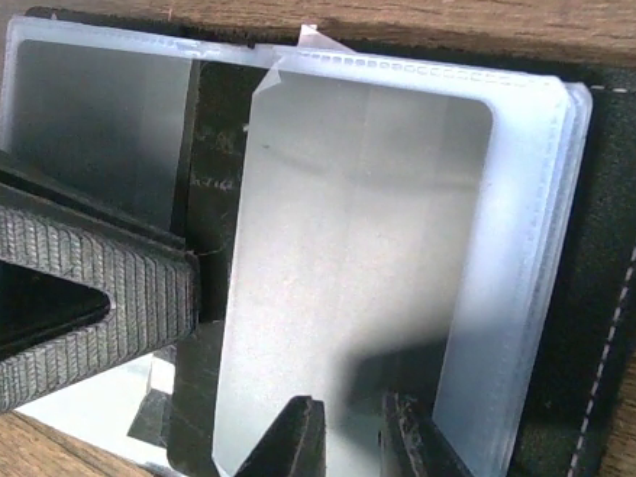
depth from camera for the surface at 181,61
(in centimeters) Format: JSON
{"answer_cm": 11.3}

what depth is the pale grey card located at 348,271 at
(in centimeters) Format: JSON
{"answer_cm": 9.5}

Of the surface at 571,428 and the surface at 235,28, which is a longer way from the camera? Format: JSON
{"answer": "surface at 235,28"}

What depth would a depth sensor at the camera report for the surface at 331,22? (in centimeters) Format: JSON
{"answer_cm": 10.8}

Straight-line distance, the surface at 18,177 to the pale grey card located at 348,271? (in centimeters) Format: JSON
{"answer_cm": 6.7}

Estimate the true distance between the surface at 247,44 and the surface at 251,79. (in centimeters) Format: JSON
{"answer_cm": 2.0}

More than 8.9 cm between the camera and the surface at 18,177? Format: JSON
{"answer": true}

